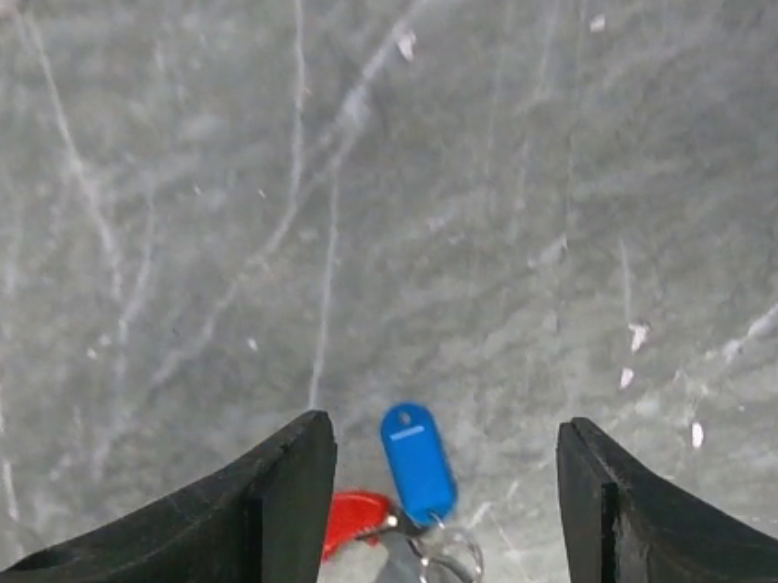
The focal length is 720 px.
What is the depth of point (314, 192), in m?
0.302
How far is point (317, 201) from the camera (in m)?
0.301
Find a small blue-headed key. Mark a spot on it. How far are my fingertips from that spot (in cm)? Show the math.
Where the fingertips would meet: pixel (457, 424), depth ≈ 14.9 cm
Small blue-headed key: pixel (412, 439), depth ≈ 28.5 cm
Forward = object depth - fingertip depth = 28.5 - 14.9 = 13.6 cm
Right of the fingertips ≈ -2.1 cm
Down from the fingertips ≈ 2.2 cm
Straight-line distance = √(forward² + right² + down²) = √(13.6² + (-2.1)² + 2.2²) = 13.9 cm
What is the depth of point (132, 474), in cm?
33.7
